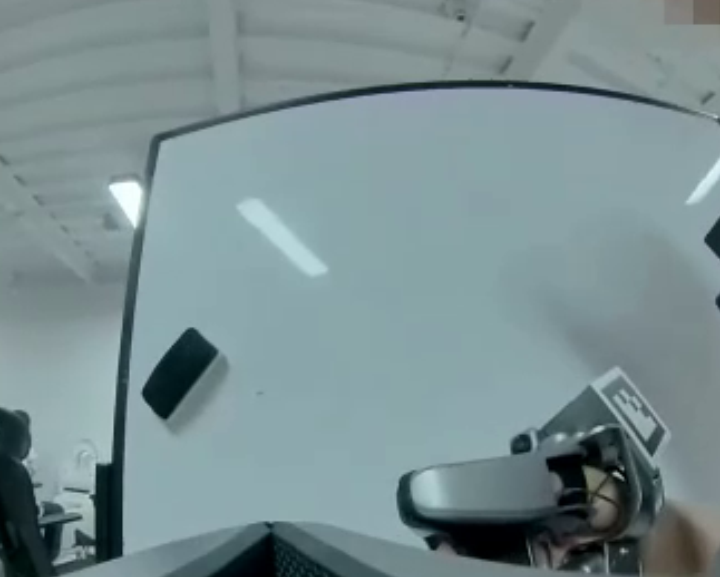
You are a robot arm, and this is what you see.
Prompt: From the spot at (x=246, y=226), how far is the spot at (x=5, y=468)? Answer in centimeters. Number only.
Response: 100.2

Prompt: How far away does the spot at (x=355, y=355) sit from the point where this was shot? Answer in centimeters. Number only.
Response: 37.5

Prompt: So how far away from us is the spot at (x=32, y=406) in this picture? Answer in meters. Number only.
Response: 2.216

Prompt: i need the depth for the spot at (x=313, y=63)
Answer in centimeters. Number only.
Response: 166.3

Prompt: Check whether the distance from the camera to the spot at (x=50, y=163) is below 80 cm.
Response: No.

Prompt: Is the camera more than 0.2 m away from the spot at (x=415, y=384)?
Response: Yes.

